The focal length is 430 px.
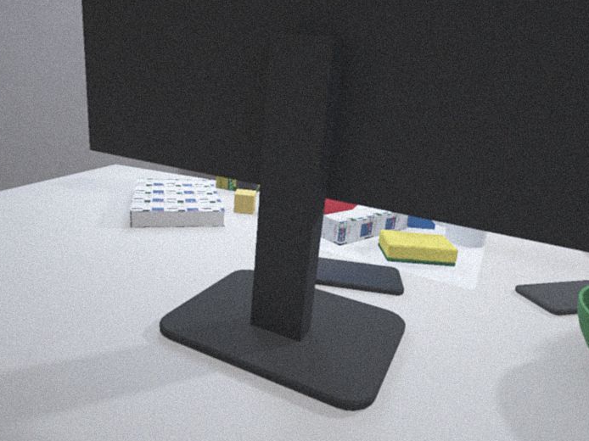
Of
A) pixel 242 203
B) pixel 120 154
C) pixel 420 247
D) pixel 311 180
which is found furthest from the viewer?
pixel 242 203

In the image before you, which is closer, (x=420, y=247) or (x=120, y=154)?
(x=120, y=154)

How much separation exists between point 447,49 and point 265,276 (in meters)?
0.24

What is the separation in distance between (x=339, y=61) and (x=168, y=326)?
28.7 cm

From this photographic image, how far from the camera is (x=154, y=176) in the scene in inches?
39.83

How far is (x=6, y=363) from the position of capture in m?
0.35

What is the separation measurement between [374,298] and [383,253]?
0.498ft

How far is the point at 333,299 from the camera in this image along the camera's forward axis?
0.49 m

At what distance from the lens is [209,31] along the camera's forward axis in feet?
1.31

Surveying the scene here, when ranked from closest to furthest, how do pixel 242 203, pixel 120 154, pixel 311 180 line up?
1. pixel 311 180
2. pixel 120 154
3. pixel 242 203

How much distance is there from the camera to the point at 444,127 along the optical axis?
13.11 inches

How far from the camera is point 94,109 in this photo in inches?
19.05

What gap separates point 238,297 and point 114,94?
0.860ft

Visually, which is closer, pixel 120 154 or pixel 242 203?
pixel 120 154

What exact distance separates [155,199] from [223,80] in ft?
1.28

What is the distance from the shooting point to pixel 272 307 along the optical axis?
1.352 feet

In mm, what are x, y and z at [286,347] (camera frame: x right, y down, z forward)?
(-8, 118, 399)

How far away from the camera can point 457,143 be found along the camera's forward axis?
0.33 m

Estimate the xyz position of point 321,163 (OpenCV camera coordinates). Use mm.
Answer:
(22, -48, 358)

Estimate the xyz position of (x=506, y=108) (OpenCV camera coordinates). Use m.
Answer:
(0.153, -0.081, 0.312)

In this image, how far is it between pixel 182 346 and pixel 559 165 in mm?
345

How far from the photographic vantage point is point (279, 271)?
399 mm
